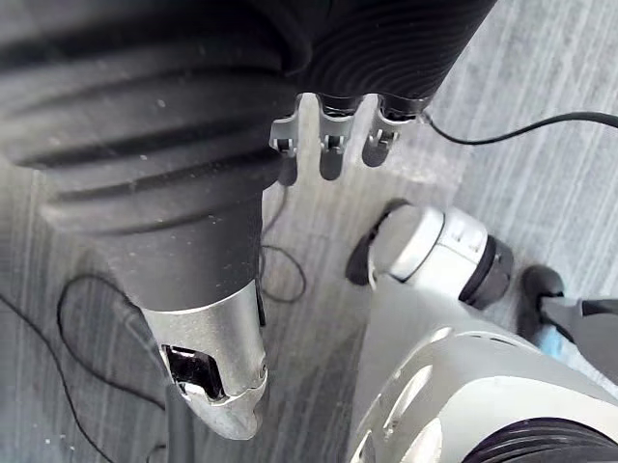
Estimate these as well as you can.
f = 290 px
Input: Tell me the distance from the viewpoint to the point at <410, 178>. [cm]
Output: 58 cm
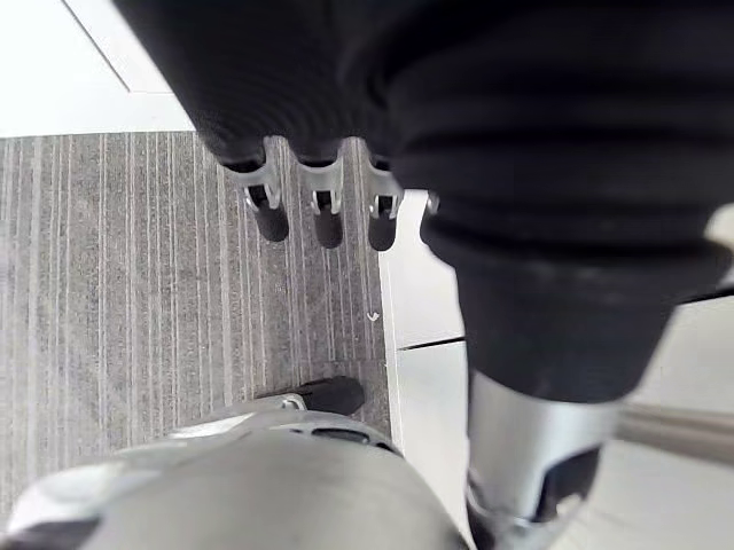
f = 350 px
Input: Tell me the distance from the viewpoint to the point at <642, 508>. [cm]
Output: 14 cm
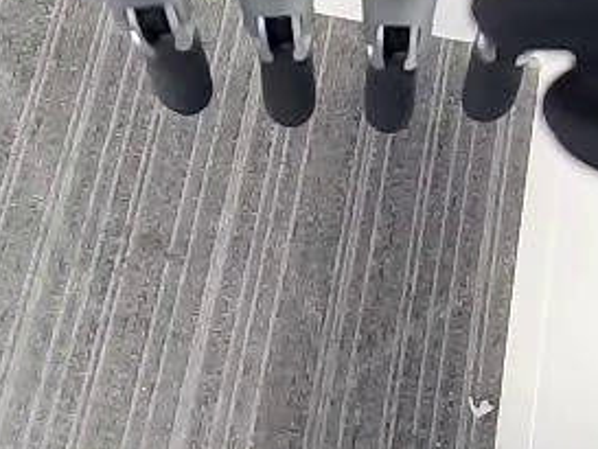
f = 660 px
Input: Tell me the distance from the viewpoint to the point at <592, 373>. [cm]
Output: 43 cm
